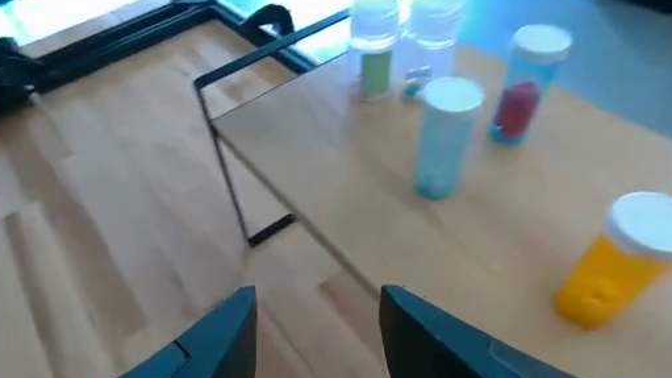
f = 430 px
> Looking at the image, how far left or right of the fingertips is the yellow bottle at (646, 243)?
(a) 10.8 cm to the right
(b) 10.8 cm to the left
a
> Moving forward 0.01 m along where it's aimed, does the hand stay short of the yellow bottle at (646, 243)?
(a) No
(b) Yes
b
